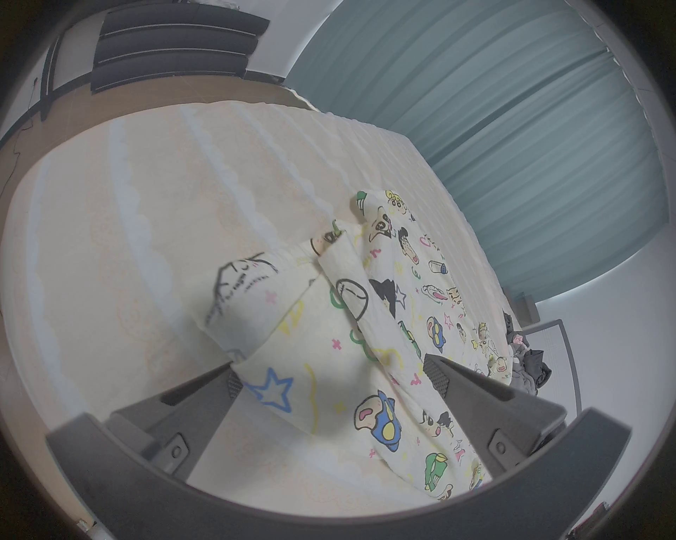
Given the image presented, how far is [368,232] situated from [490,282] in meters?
0.945

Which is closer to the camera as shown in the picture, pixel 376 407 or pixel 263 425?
pixel 263 425

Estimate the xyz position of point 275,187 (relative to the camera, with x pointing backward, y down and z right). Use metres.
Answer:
(-0.153, -0.076, -0.057)

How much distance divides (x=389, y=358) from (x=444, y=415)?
0.331 ft

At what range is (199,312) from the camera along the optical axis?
0.267 feet

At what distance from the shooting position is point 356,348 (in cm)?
11.4

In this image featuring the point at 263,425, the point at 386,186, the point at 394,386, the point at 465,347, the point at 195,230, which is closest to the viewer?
the point at 263,425

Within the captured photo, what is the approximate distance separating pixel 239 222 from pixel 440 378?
6.08 inches

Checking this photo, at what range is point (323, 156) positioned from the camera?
0.230 m

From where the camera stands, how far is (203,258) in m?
0.094

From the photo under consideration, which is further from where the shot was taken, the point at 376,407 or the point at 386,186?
the point at 386,186

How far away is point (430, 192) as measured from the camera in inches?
22.55

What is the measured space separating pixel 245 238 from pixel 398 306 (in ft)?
0.508

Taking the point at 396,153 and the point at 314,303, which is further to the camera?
the point at 396,153

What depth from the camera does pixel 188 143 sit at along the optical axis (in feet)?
0.363

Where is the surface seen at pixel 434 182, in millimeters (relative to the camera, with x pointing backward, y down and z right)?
(-748, -413, 461)

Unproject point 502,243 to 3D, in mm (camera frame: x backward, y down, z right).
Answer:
(-1200, -230, 1398)

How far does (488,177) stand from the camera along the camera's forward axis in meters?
1.009

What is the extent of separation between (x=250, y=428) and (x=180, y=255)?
103mm

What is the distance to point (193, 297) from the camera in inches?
3.26

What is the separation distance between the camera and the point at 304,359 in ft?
0.300

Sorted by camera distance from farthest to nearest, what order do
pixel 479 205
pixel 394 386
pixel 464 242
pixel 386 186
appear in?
pixel 479 205
pixel 464 242
pixel 386 186
pixel 394 386

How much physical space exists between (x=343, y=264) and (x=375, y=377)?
3.21 inches
